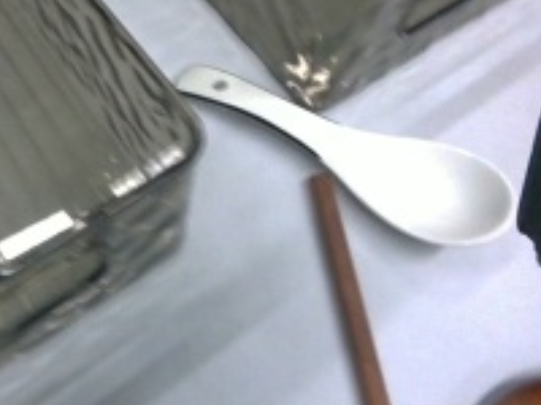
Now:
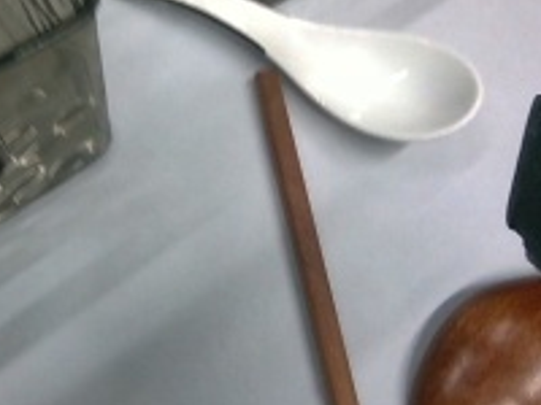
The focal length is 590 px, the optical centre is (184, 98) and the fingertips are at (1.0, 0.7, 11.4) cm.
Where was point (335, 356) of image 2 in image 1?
out of view
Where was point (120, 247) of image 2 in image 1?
[194, 334]
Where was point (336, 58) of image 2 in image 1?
[383, 165]
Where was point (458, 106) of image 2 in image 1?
[494, 216]
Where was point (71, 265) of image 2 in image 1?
[152, 351]
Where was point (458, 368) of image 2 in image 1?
out of view
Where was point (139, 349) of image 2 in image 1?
out of view
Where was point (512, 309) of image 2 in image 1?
out of view
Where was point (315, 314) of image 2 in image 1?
out of view
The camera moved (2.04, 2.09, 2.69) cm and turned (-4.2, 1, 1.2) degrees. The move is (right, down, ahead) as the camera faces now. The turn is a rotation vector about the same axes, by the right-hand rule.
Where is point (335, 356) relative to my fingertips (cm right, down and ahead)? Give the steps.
In image 1: out of view, so can't triangulate
Depth by eye ~ 16.0 cm
Right of the camera = (x - centre x) * depth / focal length = (335 - 184) * 16.0 / 590 = 4.1 cm
Down from the camera = (y - centre y) * depth / focal length = (356 - 98) * 16.0 / 590 = 7.0 cm
From the fingertips = (right, down, depth) - fingertips = (4.1, 7.0, 16.0) - (1.0, 0.7, 11.4) = (3.1, 6.3, 4.6) cm
Would closing now pinch that exact spot? no
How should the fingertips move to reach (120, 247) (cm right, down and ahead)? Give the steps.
In image 1: (194, 334)
Lens distortion: small
With the camera's turn undone = (194, 334) rotated by (4.2, -1, -1.2) degrees = (188, 285)
Parallax in x = 188 - 120 = 68 px
Pixels from centre = 188 - 184 = 4 px
Depth = (focal length * move right - pixels from centre * move ahead) / parallax = (590 * 2.04 - 4 * 2.69) / 68 = (1203.6 - 10.76) / 68 = 1192.84 / 68 = 17.5 cm
Right of the camera = (x - centre x) * depth / focal length = (120 - 184) * 17.5 / 590 = -1.9 cm
Down from the camera = (y - centre y) * depth / focal length = (247 - 98) * 17.5 / 590 = 4.4 cm
From the fingertips = (right, down, depth) - fingertips = (-1.9, 4.4, 17.5) - (1.0, 0.7, 11.4) = (-2.9, 3.7, 6.1) cm
Would closing now pinch that exact spot? no
